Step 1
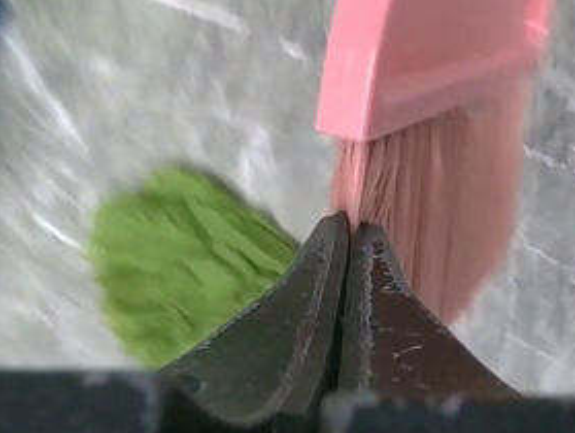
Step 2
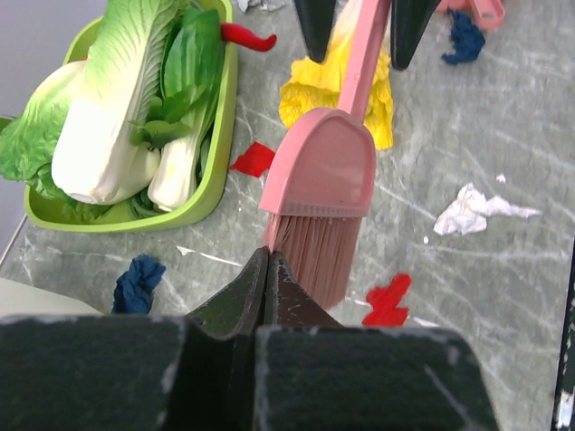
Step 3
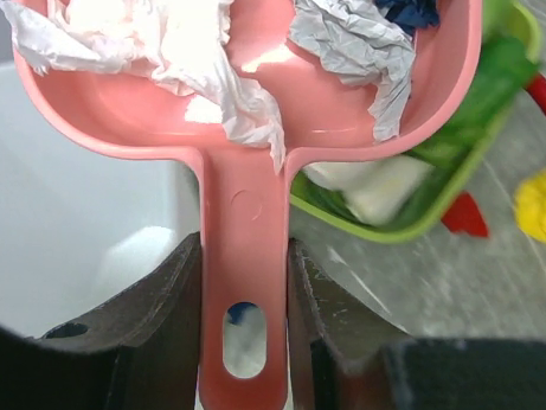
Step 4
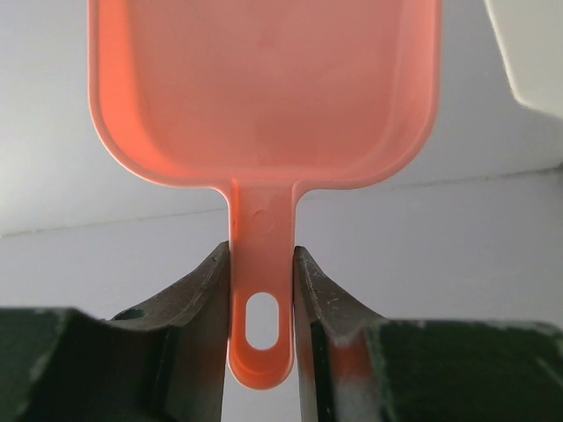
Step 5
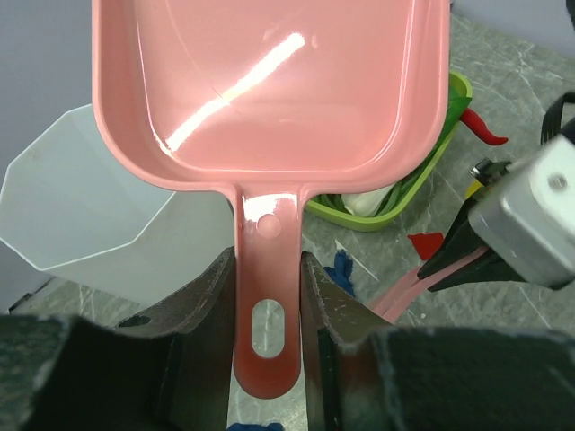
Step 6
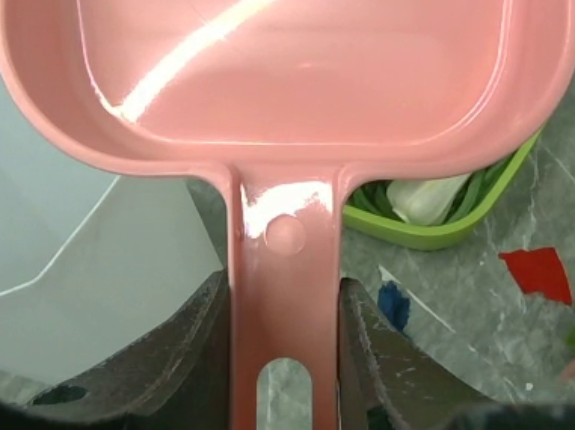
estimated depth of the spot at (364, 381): 8.4 cm
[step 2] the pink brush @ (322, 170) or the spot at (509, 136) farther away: the spot at (509, 136)
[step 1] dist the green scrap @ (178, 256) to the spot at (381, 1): 21.4 cm
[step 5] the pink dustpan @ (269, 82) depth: 16.1 cm
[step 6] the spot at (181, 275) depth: 38.8 cm
